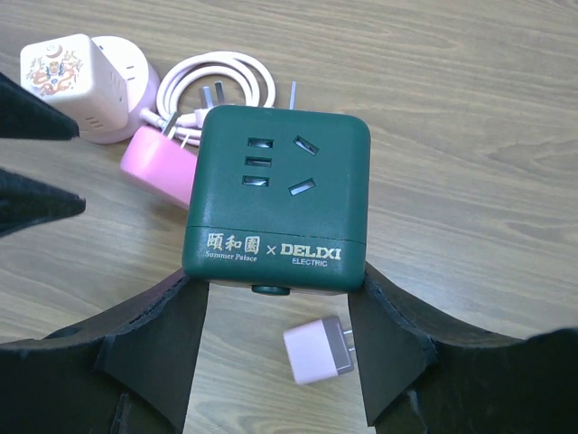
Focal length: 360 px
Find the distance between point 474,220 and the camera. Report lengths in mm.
301 millimeters
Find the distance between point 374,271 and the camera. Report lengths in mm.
123 millimeters
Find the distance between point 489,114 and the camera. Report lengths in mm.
323 millimeters
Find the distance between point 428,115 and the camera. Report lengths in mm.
328 millimeters
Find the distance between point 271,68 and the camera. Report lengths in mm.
354 millimeters
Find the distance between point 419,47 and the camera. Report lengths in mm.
346 millimeters
